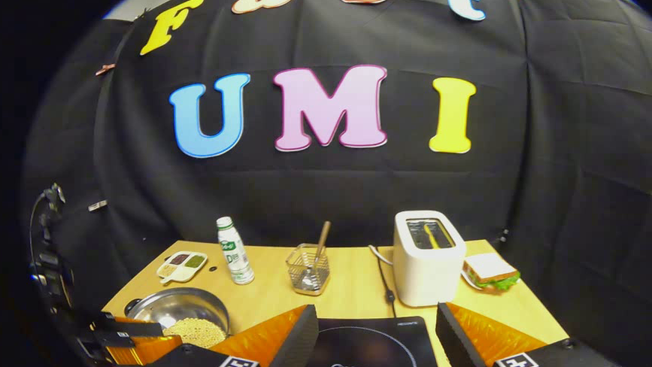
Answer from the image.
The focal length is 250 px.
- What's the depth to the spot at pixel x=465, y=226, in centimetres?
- 85.4 centimeters
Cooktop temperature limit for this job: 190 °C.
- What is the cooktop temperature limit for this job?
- 190 °C.
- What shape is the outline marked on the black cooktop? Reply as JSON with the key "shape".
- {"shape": "circle"}
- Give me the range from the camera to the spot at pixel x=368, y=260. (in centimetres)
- 66.4 centimeters
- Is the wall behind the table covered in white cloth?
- No, the cloth behind the table is black.
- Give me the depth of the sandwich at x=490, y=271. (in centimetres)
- 42.6 centimeters
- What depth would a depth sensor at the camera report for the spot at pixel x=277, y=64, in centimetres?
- 74.6 centimeters
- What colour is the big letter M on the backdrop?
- Light purple or pink.
